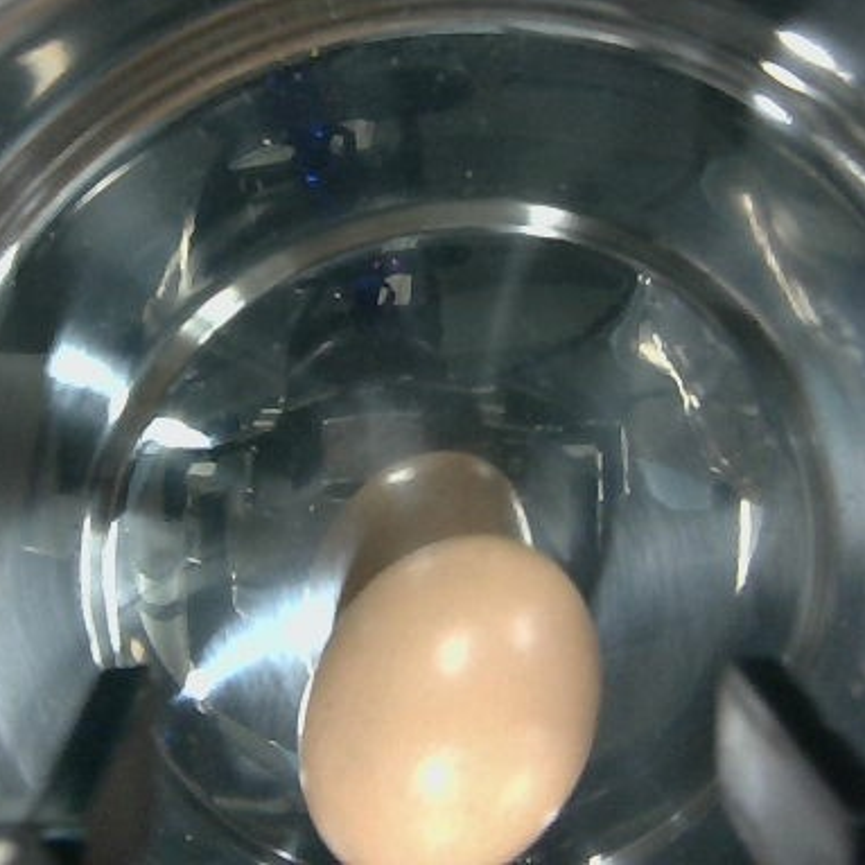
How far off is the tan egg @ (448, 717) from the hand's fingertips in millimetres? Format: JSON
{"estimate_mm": 14}

